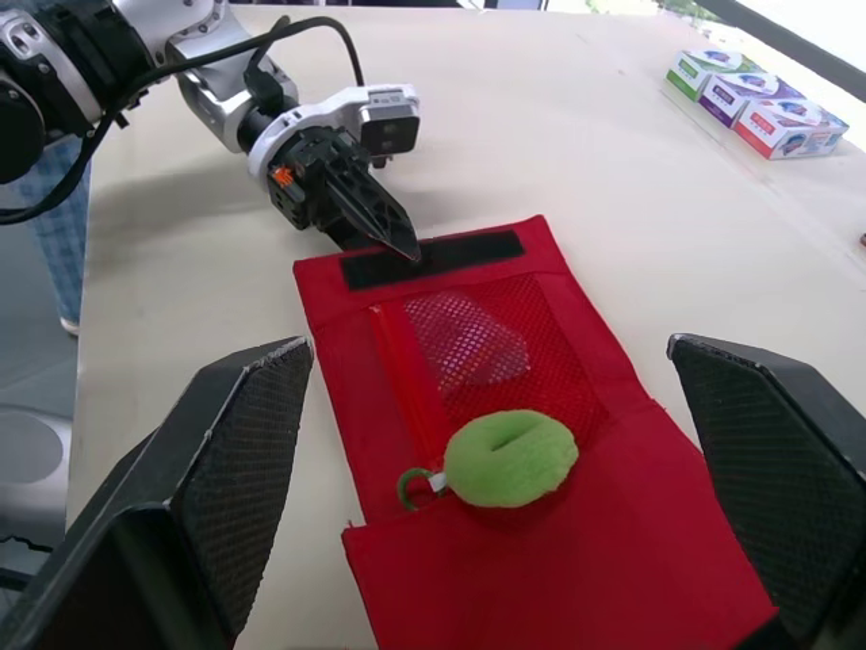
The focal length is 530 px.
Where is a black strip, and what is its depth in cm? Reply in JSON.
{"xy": [366, 271], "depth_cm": 34.5}
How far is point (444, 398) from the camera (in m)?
0.295
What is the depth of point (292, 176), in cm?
32.3
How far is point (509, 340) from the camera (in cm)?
32.6
